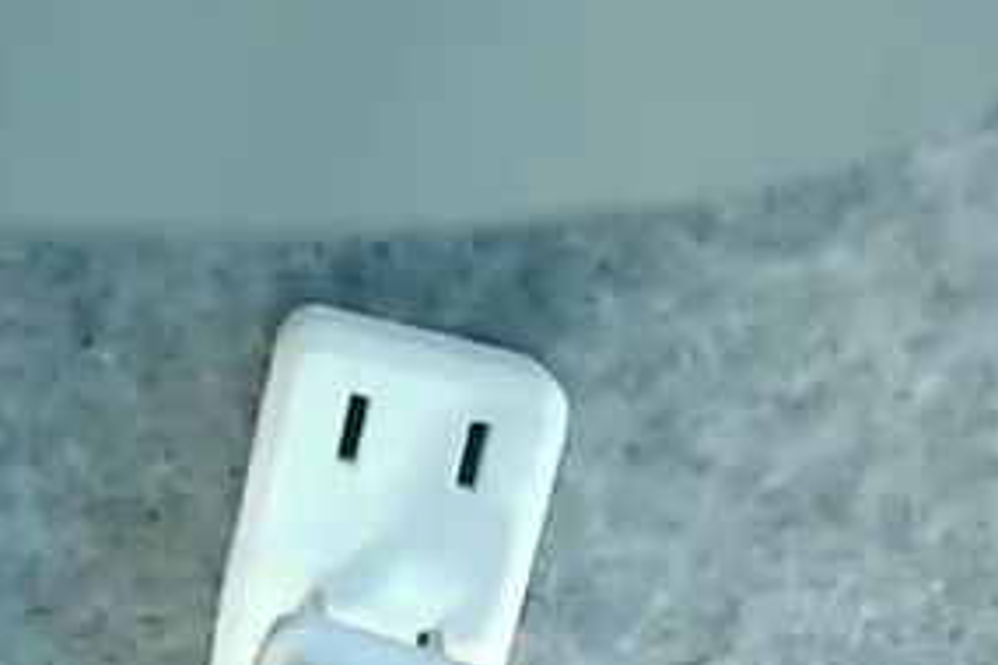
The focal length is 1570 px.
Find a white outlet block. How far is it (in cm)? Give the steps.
Location: (407, 442)
Edges: (234, 537), (521, 604)
Size in pixels = √((521 − 234)² + (604 − 537)²) = 295 px
Physical size ≈ 3.0 cm
Distance = focal length × physical size / size in pixels = 1570 × 3.0 / 295 = 16.0 cm
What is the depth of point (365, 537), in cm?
16.0
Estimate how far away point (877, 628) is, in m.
0.181
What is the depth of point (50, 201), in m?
0.156
